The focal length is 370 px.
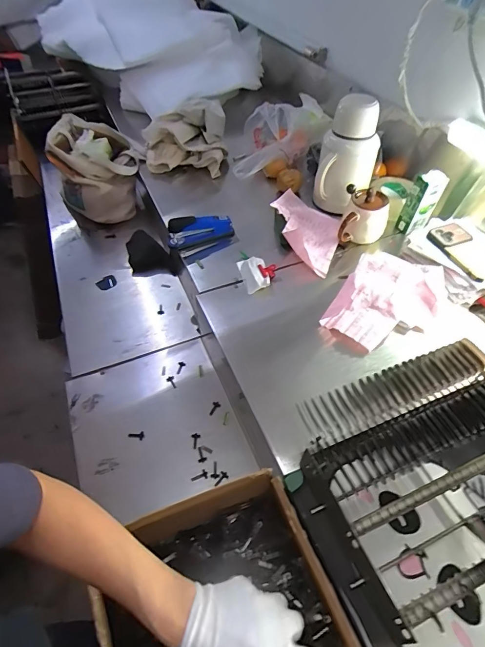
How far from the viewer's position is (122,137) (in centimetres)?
112.2

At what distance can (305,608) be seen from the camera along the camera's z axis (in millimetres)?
453

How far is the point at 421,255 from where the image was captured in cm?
75.8

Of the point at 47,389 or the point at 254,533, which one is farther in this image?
the point at 47,389

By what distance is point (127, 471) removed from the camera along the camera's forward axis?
65.5 centimetres

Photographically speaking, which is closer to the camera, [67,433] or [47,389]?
[67,433]

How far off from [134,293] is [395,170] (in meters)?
0.78

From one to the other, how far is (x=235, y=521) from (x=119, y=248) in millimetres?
792

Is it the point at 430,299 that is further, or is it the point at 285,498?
the point at 430,299

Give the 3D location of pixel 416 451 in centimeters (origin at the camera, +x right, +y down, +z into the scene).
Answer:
(22.9, 16.8, 49.0)

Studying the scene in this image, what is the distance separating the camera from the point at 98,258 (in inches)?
40.53

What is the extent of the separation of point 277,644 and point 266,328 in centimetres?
102.7

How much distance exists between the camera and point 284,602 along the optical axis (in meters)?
0.40

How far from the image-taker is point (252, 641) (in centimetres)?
35.3

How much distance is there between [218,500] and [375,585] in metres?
0.21

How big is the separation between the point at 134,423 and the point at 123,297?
1.154 ft

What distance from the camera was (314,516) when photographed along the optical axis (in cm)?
47.6

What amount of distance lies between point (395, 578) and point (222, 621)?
21.1 cm

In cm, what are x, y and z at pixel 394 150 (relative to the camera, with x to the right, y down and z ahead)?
(41.2, -47.1, 101.1)

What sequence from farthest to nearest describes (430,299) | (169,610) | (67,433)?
(67,433) → (430,299) → (169,610)

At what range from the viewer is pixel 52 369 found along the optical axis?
1.75 meters

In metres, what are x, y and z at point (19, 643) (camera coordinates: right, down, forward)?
(-0.145, 0.207, 0.241)

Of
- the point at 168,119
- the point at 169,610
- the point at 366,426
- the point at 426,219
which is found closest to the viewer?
the point at 169,610
